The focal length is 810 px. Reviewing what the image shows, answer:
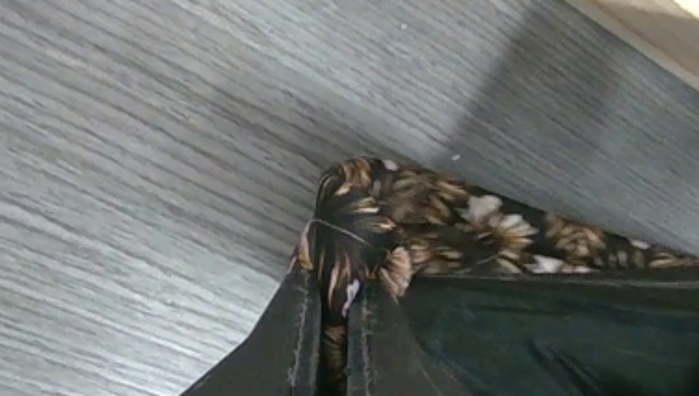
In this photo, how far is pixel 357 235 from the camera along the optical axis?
15.0 centimetres

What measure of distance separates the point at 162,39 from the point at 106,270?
55mm

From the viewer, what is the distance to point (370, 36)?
0.620 ft

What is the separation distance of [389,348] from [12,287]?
0.11 metres

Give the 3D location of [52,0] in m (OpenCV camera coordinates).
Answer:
(-0.061, -0.041, 0.165)

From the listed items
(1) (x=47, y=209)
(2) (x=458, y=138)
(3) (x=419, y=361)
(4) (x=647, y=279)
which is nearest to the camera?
(3) (x=419, y=361)

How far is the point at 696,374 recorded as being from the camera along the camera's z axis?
0.475 feet

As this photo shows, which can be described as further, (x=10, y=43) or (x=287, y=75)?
(x=287, y=75)

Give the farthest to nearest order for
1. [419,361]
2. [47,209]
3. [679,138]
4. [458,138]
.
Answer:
[679,138]
[458,138]
[47,209]
[419,361]

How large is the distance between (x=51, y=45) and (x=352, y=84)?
2.67 inches

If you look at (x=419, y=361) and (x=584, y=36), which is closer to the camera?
(x=419, y=361)

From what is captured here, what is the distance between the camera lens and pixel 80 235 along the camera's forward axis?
182 millimetres

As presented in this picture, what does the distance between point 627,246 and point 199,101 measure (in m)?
0.13

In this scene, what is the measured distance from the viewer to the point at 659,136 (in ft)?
0.73

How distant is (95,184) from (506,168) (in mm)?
103

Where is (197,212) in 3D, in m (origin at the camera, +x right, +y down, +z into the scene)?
(-0.036, 0.003, 0.189)

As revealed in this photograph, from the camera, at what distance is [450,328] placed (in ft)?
0.56

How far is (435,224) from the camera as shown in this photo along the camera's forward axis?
0.646 ft

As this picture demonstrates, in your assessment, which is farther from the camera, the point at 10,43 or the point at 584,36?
the point at 584,36

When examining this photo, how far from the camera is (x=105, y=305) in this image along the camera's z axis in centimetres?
18.9

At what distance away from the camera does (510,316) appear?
0.535 feet

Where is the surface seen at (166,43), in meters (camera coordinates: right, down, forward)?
(-0.040, -0.034, 0.175)

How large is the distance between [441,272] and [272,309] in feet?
0.23
